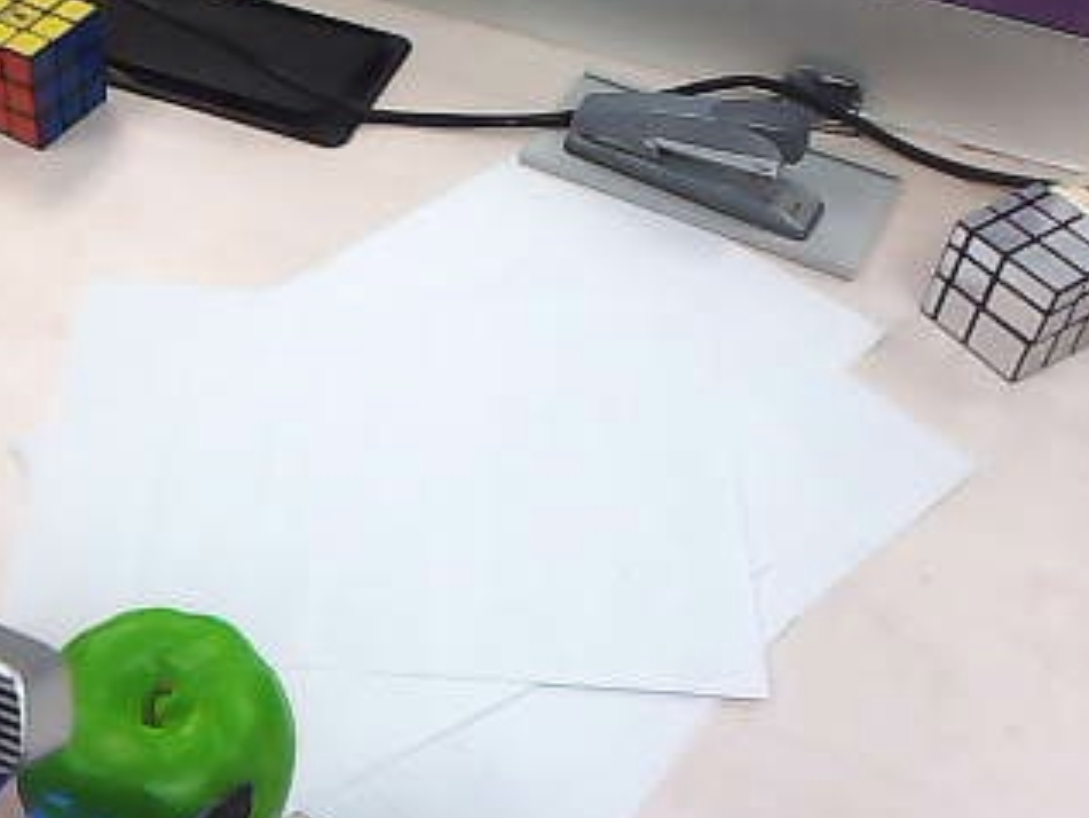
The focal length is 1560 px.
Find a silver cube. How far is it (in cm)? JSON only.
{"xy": [1028, 280], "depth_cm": 69.9}
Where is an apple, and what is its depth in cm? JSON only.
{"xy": [163, 737], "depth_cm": 43.2}
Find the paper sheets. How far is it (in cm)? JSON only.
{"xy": [537, 448], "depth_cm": 68.2}
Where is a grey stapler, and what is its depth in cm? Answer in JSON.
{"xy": [705, 156], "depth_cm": 79.6}
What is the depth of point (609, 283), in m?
0.76
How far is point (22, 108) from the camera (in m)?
0.80
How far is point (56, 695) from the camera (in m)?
0.34
